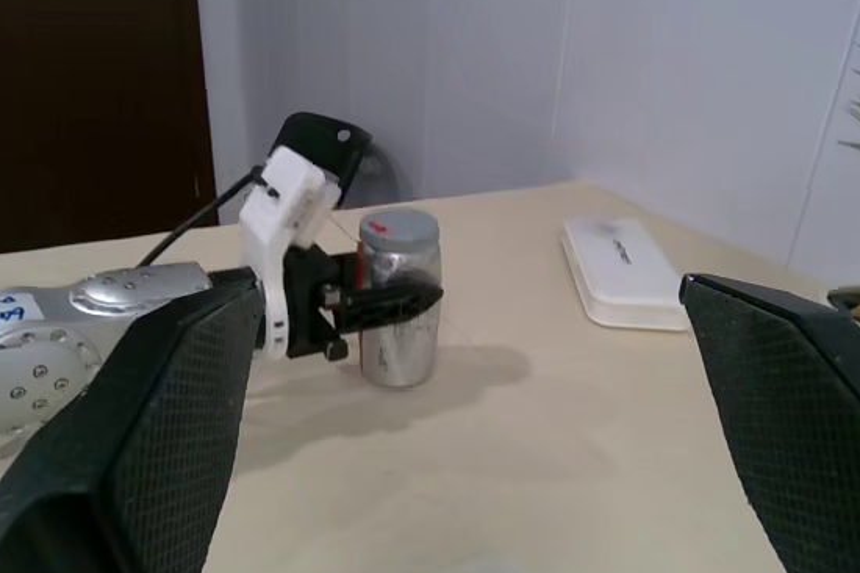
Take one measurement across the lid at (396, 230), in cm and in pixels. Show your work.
Physical size ≈ 4.7 cm
Endpoints: (360, 230), (438, 230)
Size in the image = 438 - 360 = 78 px
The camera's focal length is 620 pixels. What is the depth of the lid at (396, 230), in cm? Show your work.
Depth = focal length * physical size / size in the image = 620 * 4.7 / 78 = 37.4 cm
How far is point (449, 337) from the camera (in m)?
0.49
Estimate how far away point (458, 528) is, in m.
0.31
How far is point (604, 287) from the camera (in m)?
0.53
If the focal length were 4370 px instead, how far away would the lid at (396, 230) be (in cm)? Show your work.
Depth = focal length * physical size / size in the image = 4370 * 4.7 / 78 = 263.3 cm
